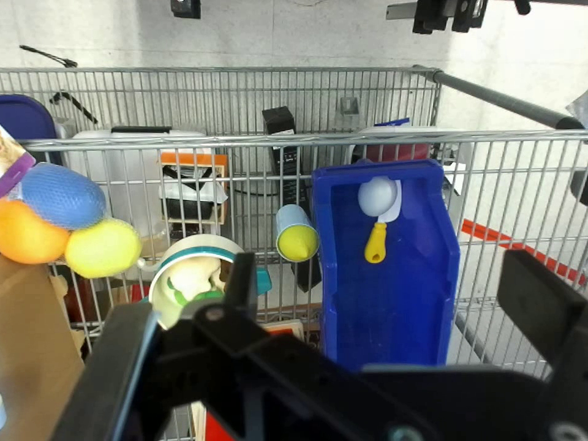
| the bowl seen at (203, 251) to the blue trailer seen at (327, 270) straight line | 15 centimetres |
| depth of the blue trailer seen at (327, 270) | 44 centimetres |
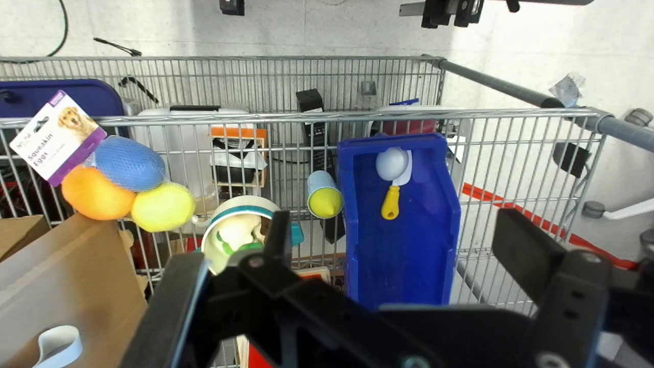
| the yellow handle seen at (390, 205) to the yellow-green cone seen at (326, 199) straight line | 12 centimetres |
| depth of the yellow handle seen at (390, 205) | 56 centimetres |
